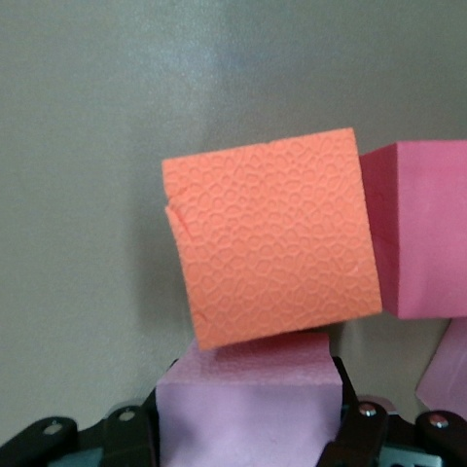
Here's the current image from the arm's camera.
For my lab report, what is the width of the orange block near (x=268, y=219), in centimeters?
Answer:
5.6 centimeters
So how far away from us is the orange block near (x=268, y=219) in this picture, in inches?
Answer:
4.3 inches
